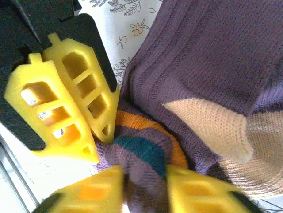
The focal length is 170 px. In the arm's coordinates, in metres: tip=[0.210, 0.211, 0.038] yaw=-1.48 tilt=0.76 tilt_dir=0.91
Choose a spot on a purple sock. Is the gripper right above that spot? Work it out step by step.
Purple sock: at (212, 53)
Going straight down, the gripper lands at: (145, 172)
Offset right in the image ≈ 0.034 m
Offset up in the image ≈ 0.061 m
Image right, in the arm's axes = (cos(yaw), sin(yaw)) = (cos(-1.48), sin(-1.48)) = (0.091, -0.996)
Image up, in the arm's axes = (-sin(yaw), cos(yaw)) = (0.996, 0.091)
Move = offset right · image right + offset up · image up = 0.034 · (0.091, -0.996) + 0.061 · (0.996, 0.091) = (0.064, -0.028) m
New position = tip + move = (0.210, 0.211) + (0.064, -0.028) = (0.274, 0.183) m
Distance to move = √(0.064² + (-0.028)²) = 0.070 m
Lined up (within 0.02 m)? 0.070 ≥ 0.02, so no
